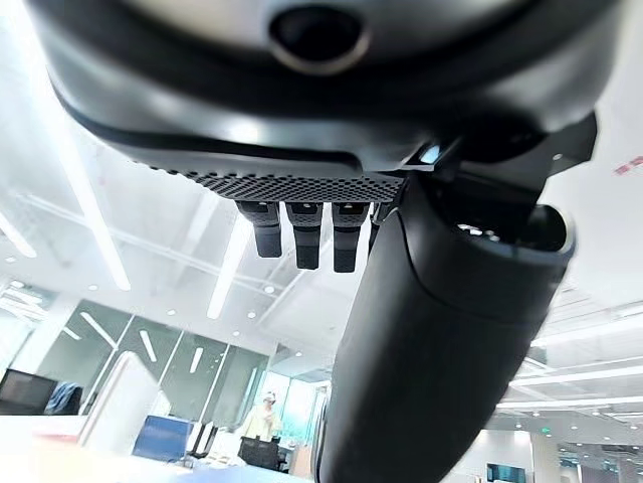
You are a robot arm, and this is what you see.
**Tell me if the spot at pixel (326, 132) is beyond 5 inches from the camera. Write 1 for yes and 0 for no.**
0

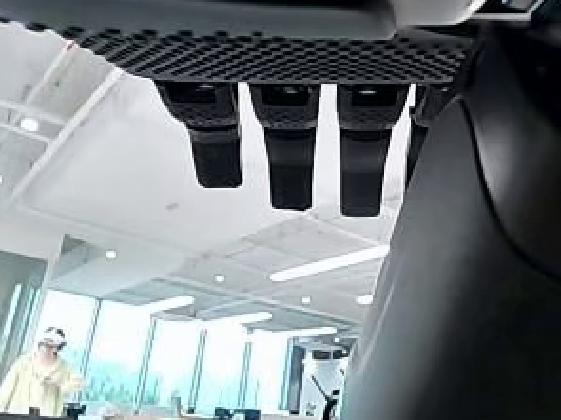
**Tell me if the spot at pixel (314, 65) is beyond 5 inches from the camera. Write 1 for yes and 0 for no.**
0

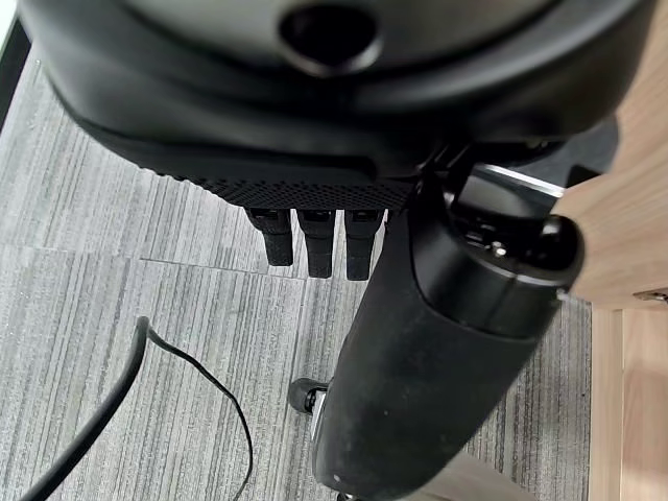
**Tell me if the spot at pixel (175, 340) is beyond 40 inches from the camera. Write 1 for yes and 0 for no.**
0

